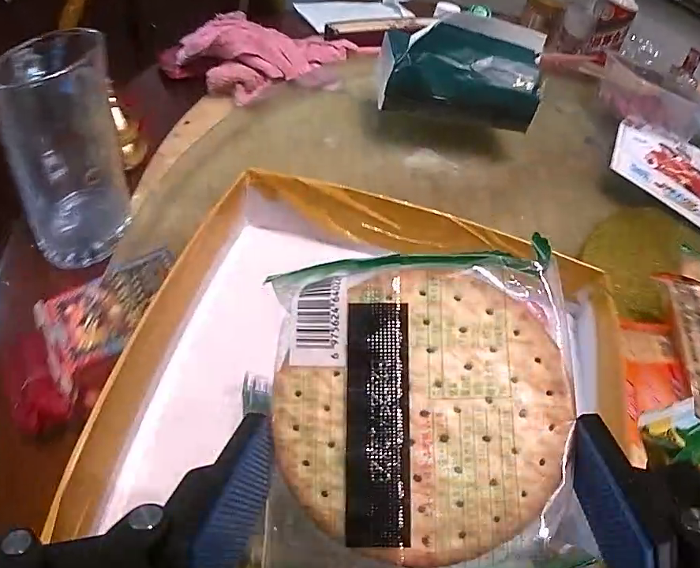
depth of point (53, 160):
0.249 m.
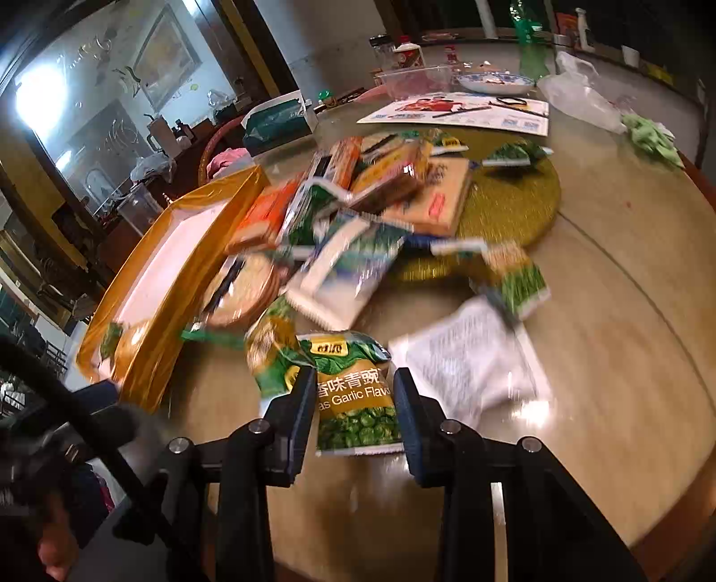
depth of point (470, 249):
0.137 m.
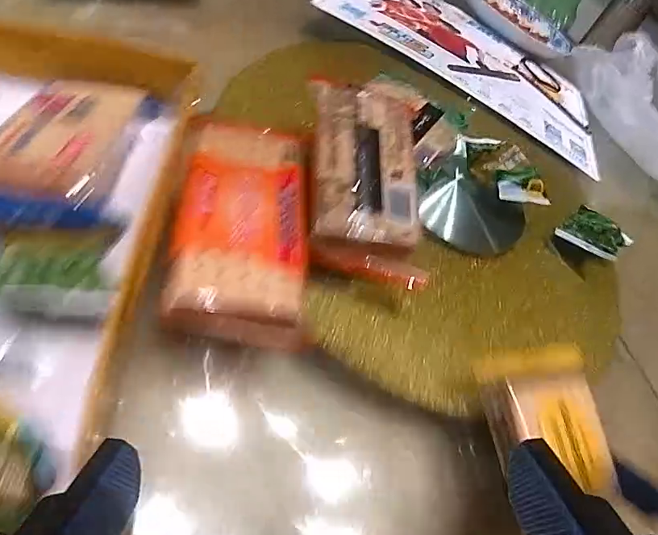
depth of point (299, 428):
0.218 m.
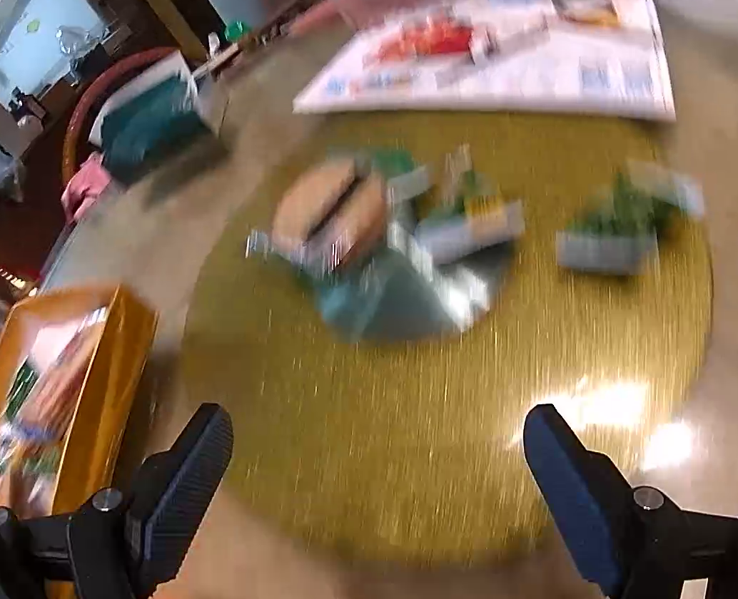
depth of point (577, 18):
0.291 m.
